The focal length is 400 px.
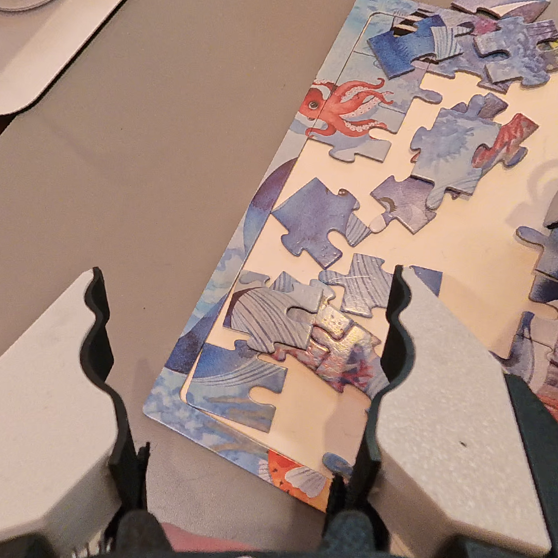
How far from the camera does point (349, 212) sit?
0.234 m

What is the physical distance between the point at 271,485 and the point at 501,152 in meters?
0.219

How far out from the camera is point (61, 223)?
241 mm

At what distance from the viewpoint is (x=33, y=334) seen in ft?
0.304

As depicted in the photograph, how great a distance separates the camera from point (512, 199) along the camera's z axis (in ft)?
0.765

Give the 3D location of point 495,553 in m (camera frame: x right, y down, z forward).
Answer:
(0.030, 0.039, 0.056)

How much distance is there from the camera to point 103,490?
0.063 m

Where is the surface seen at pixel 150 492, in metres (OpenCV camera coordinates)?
(-0.065, 0.107, 0.189)

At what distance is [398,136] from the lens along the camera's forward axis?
0.821 feet

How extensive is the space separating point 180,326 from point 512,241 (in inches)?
7.22

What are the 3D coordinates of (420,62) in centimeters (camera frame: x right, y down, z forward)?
(8.5, -13.1, 26.5)

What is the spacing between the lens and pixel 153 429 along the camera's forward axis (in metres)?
0.199

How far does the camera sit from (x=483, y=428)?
0.247ft

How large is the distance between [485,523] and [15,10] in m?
0.397

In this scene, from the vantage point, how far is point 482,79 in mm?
259
